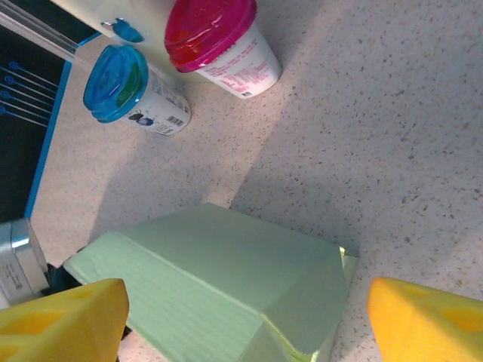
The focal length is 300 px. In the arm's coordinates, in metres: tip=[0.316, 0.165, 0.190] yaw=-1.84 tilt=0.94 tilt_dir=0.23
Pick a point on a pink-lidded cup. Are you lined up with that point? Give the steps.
Pink-lidded cup: at (213, 39)
Going straight down, the gripper lands at: (371, 287)
Gap right in the picture ≈ -0.080 m
Gap up in the picture ≈ 0.207 m
Picture right, in the arm's axes = (cos(yaw), sin(yaw)) = (cos(-1.84), sin(-1.84)) = (-0.266, -0.964)
Picture up, in the arm's axes = (-sin(yaw), cos(yaw)) = (0.964, -0.266)
Move = gap right * picture right + gap up * picture up = -0.080 * (-0.266, -0.964) + 0.207 * (0.964, -0.266) = (0.221, 0.022) m
New position = tip + move = (0.316, 0.165) + (0.221, 0.022) = (0.537, 0.187) m
Distance to move = sqrt(0.221^2 + 0.022^2) = 0.222 m
Lined up (within 0.02 m)? 0.222 >= 0.02, so no
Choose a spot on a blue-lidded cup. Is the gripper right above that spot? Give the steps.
Blue-lidded cup: at (123, 90)
Going straight down, the gripper lands at: (371, 287)
Gap right in the picture ≈ -0.212 m
Gap up in the picture ≈ 0.209 m
Picture right, in the arm's axes = (cos(yaw), sin(yaw)) = (cos(-1.84), sin(-1.84)) = (-0.266, -0.964)
Picture up, in the arm's axes = (-sin(yaw), cos(yaw)) = (0.964, -0.266)
Move = gap right * picture right + gap up * picture up = -0.212 * (-0.266, -0.964) + 0.209 * (0.964, -0.266) = (0.258, 0.149) m
New position = tip + move = (0.316, 0.165) + (0.258, 0.149) = (0.574, 0.314) m
Distance to move = sqrt(0.258^2 + 0.149^2) = 0.298 m
Lined up (within 0.02 m)? 0.298 >= 0.02, so no
